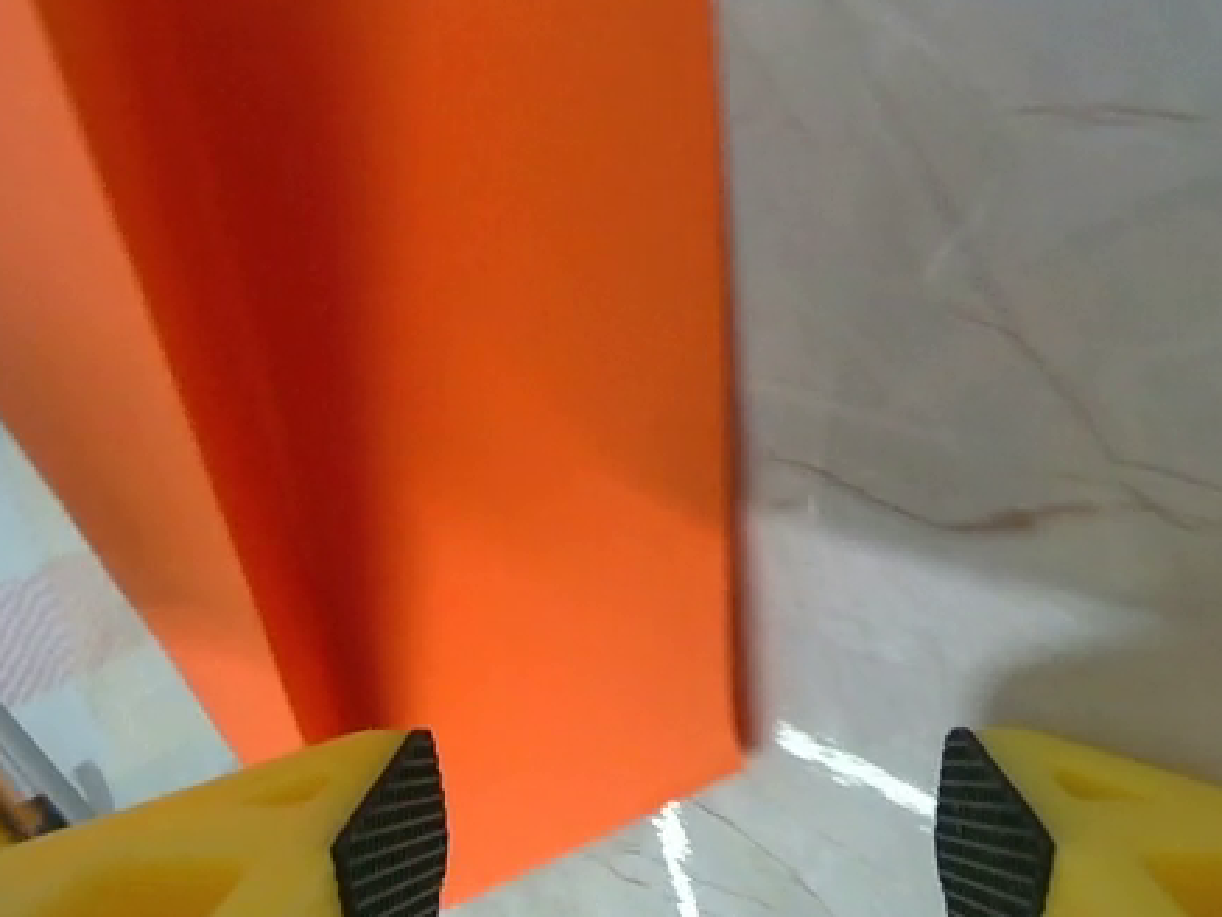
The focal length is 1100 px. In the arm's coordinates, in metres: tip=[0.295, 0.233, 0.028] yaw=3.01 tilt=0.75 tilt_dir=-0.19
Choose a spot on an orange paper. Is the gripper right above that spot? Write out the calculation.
Orange paper: pixel (314, 99)
Where the gripper would land: (821, 677)
Gap right in the image ≈ -0.062 m
Gap up in the image ≈ 0.049 m
Image right, in the arm's axes = (cos(yaw), sin(yaw)) = (cos(3.01), sin(3.01)) = (-0.991, 0.131)
Image up, in the arm's axes = (-sin(yaw), cos(yaw)) = (-0.131, -0.991)
Move = gap right * image right + gap up * image up = -0.062 * (-0.991, 0.131) + 0.049 * (-0.131, -0.991) = (0.055, -0.057) m
Target = tip + move = (0.295, 0.233) + (0.055, -0.057) = (0.350, 0.176) m
Distance to move = sqrt(0.055^2 + (-0.057)^2) = 0.079 m
Lined up (within 0.02 m)? 0.079 >= 0.02, so no
